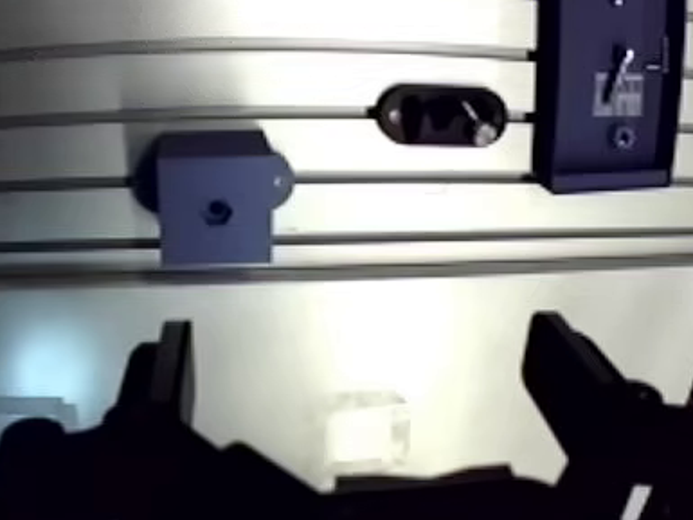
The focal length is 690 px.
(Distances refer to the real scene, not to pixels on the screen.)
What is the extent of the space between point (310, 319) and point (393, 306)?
0.225ft

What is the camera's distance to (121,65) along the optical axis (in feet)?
1.489

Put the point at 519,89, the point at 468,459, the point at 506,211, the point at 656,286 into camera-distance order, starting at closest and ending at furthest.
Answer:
the point at 519,89, the point at 506,211, the point at 656,286, the point at 468,459

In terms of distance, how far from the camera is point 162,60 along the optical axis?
0.459 metres

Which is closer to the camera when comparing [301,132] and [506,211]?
[301,132]

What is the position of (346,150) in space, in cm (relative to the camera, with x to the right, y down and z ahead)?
(0.1, -8.2, 51.5)

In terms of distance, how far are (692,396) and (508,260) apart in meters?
0.315

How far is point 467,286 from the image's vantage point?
1.876ft

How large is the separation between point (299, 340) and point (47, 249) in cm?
21.5

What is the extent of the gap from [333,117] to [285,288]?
13.8cm

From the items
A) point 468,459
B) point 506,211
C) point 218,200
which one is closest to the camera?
point 218,200

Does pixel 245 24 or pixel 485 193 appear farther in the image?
pixel 485 193

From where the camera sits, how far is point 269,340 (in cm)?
55.5

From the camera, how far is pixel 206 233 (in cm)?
44.5

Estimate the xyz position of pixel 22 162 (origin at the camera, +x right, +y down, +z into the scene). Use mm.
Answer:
(-236, -72, 465)

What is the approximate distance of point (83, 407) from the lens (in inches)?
21.53

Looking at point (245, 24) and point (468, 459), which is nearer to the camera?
point (245, 24)

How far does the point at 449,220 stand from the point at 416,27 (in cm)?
15.7

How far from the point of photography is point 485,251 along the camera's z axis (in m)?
0.577

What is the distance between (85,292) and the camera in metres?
0.504

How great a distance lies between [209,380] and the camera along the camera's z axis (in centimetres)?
56.0

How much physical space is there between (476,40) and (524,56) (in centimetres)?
5.0

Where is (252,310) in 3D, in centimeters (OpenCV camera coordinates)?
(-7.4, 4.0, 54.2)
